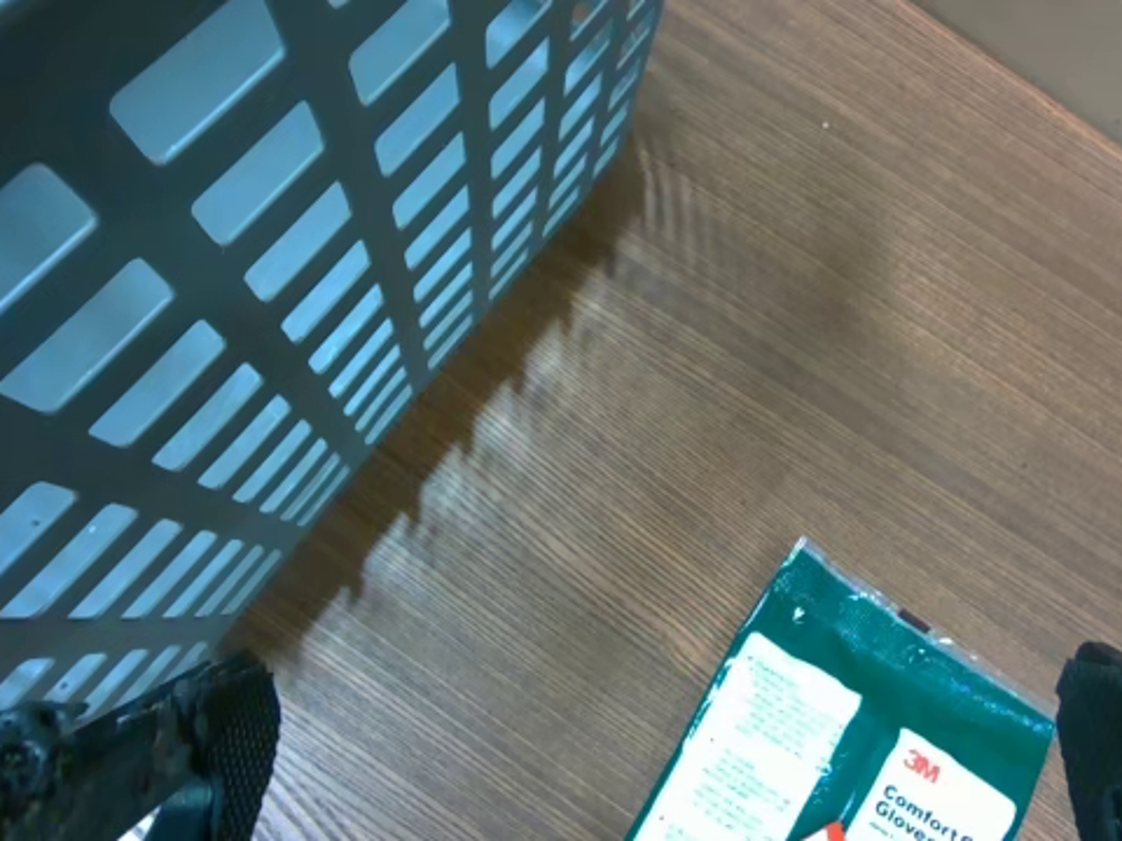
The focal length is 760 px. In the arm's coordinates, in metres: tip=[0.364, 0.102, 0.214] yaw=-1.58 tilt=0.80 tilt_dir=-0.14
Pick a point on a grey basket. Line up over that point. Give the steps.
Grey basket: at (253, 185)
Where the gripper would land: (595, 684)
Gap right in the image ≈ -0.070 m
Gap up in the image ≈ 0.082 m
Image right, in the arm's axes = (cos(yaw), sin(yaw)) = (cos(-1.58), sin(-1.58)) = (-0.009, -1.000)
Image up, in the arm's axes = (-sin(yaw), cos(yaw)) = (1.000, -0.009)
Move = gap right · image right + gap up · image up = -0.070 · (-0.009, -1.000) + 0.082 · (1.000, -0.009) = (0.083, 0.069) m
Target = tip + move = (0.364, 0.102) + (0.083, 0.069) = (0.447, 0.171) m
Length of the move = √(0.083² + 0.069²) = 0.108 m
Lined up before moving (within 0.02 m)? 0.108 ≥ 0.02, so no
